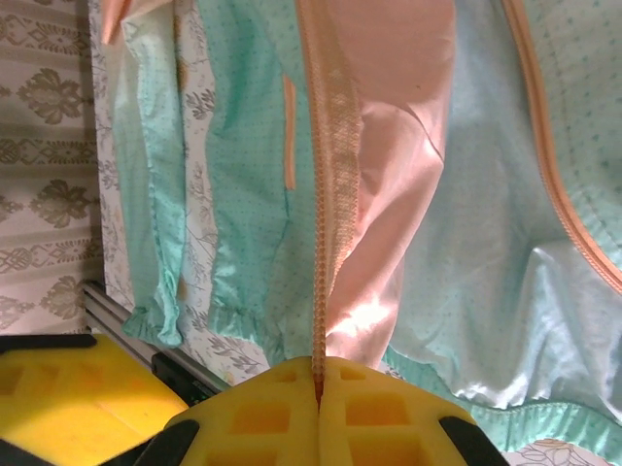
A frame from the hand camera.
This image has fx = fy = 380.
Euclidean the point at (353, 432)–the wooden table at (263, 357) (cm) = Not in view.
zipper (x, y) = (330, 194)
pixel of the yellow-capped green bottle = Can't see any yellow-capped green bottle.
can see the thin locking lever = No.
